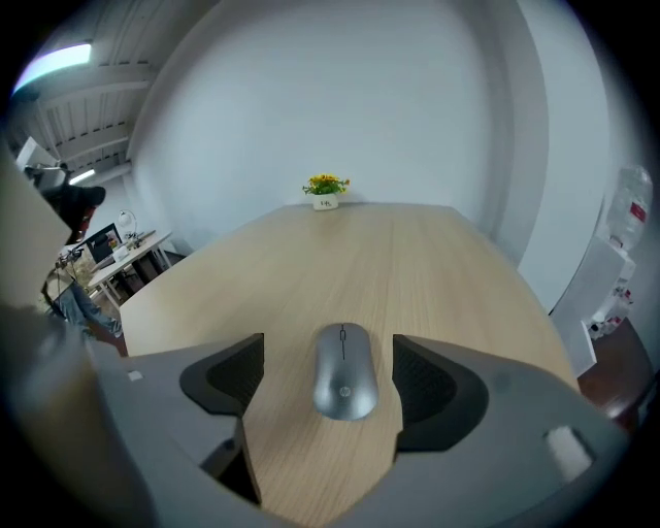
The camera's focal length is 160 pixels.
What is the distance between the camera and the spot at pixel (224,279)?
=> approx. 32.2 centimetres
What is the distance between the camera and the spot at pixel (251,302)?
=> approx. 25.4 centimetres
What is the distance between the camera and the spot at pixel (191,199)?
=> approx. 126.1 centimetres
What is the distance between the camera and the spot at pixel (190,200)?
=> approx. 127.6 centimetres
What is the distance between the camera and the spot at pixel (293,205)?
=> approx. 95.6 centimetres
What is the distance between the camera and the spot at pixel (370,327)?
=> approx. 19.3 centimetres
